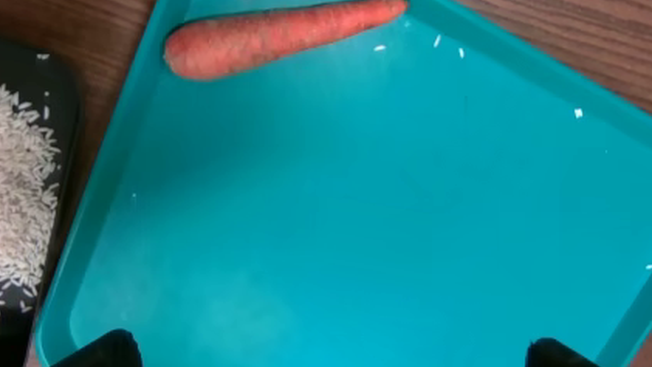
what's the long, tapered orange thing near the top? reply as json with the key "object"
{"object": "carrot"}

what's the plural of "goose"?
geese

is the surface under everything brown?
yes, it's brown

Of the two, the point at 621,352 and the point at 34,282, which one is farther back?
In terms of distance to the camera, between the point at 621,352 and the point at 34,282 the larger belongs to the point at 621,352.

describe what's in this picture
a carrot lies at the top of a teal tray with a few stray white grains, next to a black container of what looks like rice on a brown wood-look surface, with two dark gripper tips at the bottom edge.

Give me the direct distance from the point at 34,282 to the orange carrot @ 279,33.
In the real scene, the point at 34,282 and the orange carrot @ 279,33 are separated by 19.3 centimetres, point to point.

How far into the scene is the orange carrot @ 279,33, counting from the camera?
The distance from the camera to the orange carrot @ 279,33 is 25.0 centimetres.

